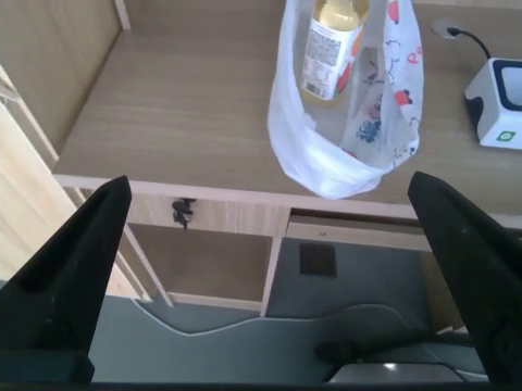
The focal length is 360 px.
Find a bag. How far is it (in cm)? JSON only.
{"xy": [344, 109], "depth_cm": 54.4}
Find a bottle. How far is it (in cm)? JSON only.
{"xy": [332, 49], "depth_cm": 46.9}
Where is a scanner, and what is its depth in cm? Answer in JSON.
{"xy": [520, 100], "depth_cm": 47.6}
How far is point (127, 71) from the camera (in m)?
0.599
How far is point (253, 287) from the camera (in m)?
1.028
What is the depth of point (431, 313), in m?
1.078
